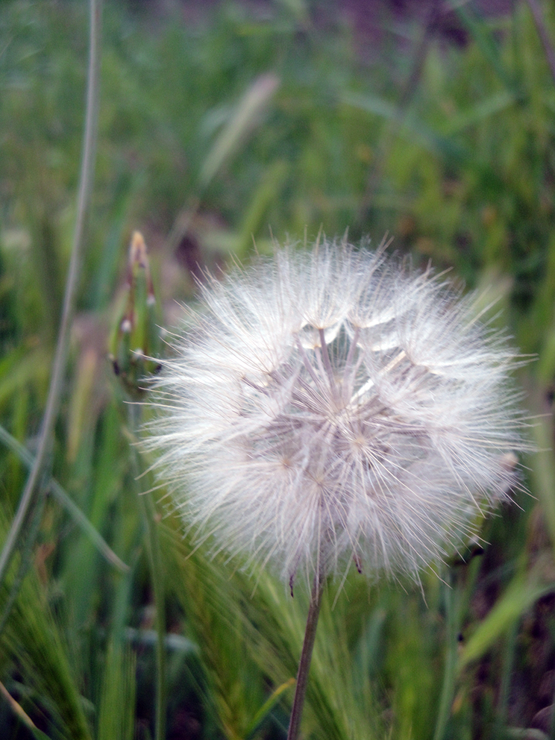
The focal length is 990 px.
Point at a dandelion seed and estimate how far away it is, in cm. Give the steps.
Pixel: (337, 415)
Edge pixels: (155, 403), (519, 427)
Apparent span = sqrt((519 - 155)^2 + (427 - 403)^2) = 365 px
Physical span: about 5.8 cm
Distance = focal length * physical span / apparent span = 990 * 5.8 / 365 = 15.7 cm
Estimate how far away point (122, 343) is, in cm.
18.4
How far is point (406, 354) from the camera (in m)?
0.167
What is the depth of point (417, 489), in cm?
15.0
